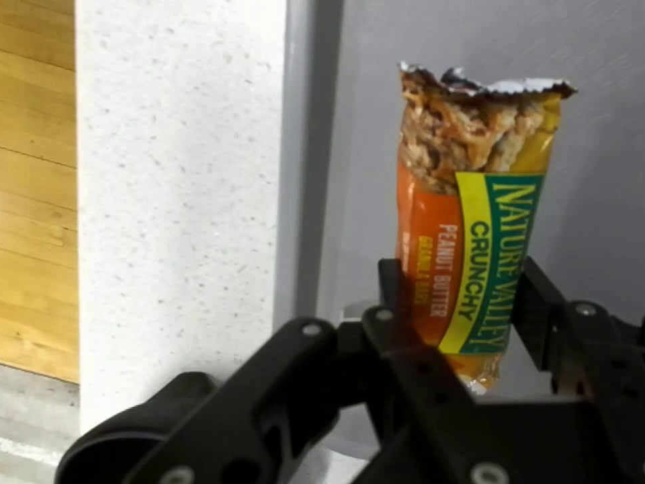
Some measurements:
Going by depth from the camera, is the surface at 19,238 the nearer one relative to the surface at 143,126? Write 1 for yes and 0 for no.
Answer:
0
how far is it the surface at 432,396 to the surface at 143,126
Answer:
Around 206 millimeters
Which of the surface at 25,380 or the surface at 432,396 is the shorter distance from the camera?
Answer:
The surface at 432,396
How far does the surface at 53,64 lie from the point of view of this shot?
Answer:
Around 1163 millimeters
